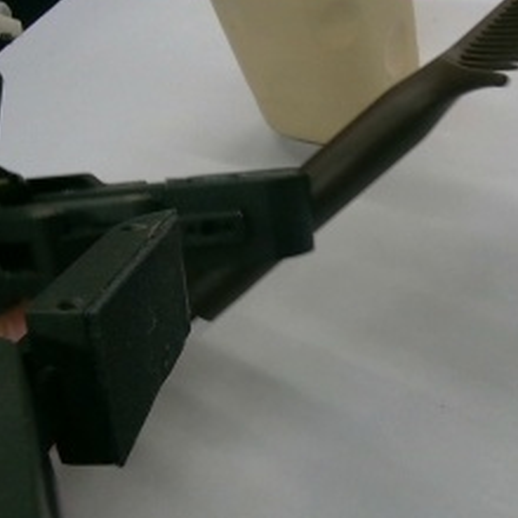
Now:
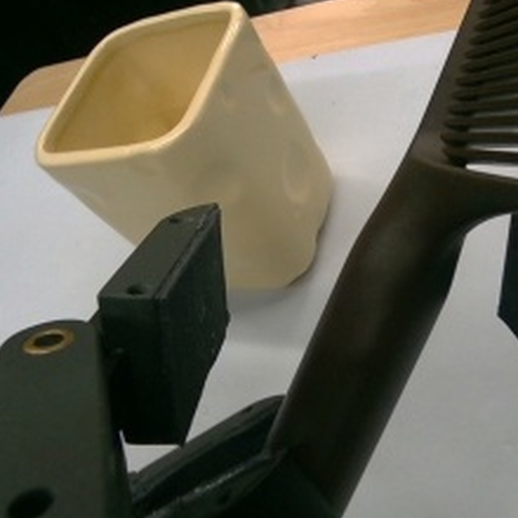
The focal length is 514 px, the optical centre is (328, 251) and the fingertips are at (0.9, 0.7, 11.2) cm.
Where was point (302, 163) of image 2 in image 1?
[402, 43]
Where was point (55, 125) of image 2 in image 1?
out of view
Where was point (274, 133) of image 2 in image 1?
[390, 6]
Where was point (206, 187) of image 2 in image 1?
[326, 26]
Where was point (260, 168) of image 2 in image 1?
[372, 26]
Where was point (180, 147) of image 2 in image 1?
out of view
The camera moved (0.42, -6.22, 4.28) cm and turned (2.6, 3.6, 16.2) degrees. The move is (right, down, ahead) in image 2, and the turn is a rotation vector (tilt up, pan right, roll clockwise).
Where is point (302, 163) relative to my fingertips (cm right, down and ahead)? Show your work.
In image 1: (402, 43)
Lens distortion: small
With the camera's turn undone = (402, 43) rotated by (-2.6, -3.6, -16.2) degrees = (312, 63)
Shift in y = 63 − 163 = -100 px
Pixels from centre = 63 − 251 = -188 px
Depth = (focal length × move down − pixels from centre × move ahead) ÷ shift = (514 × (-6.22) − (-188) × 4.28) ÷ (-100) = (-3197.08 − (-804.64)) ÷ (-100) = -2392.44 ÷ (-100) = 23.9 cm
Right of the camera = (x − centre x) × depth ÷ focal length = (302 − 328) × 23.9 ÷ 514 = -1.2 cm
Down from the camera = (y − centre y) × depth ÷ focal length = (163 − 251) × 23.9 ÷ 514 = -4.1 cm
From the fingertips = (right, down, depth) − fingertips = (-1.2, -4.1, 23.9) − (0.9, 0.7, 11.2) = (-2.1, -4.8, 12.7) cm
Is that point where the fingertips would close? no
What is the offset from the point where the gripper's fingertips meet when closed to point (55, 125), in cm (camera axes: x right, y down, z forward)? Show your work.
In image 1: out of view, so can't triangulate
Depth by eye ≈ 21.0 cm
Right of the camera ≈ -11.3 cm
Down from the camera ≈ -5.2 cm
From the fingertips = (right, down, depth) − fingertips = (-11.3, -5.2, 21.0) − (0.9, 0.7, 11.2) = (-12.2, -5.9, 9.8) cm
Is that point where the fingertips would close? no
